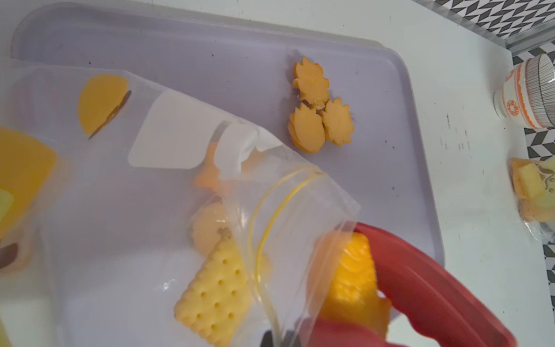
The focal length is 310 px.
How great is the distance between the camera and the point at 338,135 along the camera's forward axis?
1.053ft

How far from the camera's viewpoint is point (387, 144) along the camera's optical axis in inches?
15.31

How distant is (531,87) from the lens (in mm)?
550

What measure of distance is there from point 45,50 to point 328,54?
0.858 ft

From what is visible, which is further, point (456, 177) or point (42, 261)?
point (456, 177)

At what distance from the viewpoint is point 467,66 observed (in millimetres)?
562

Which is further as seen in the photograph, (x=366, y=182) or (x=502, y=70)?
(x=502, y=70)

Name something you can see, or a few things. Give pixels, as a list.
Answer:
- clear resealable plastic bag (108, 204)

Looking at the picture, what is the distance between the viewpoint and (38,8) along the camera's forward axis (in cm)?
17.7

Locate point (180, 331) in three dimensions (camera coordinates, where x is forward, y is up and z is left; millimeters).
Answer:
(206, -96, 64)

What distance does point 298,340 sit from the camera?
0.088 m

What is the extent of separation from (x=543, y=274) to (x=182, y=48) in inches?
29.79

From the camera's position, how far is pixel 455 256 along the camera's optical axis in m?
0.454

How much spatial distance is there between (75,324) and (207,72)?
18.4 centimetres

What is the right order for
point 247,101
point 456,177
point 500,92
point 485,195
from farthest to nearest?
1. point 500,92
2. point 485,195
3. point 456,177
4. point 247,101

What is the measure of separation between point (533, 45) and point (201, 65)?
2.531 ft

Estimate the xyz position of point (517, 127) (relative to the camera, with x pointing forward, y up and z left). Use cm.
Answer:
(66.6, 9.1, -48.5)

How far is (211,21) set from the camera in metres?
0.254
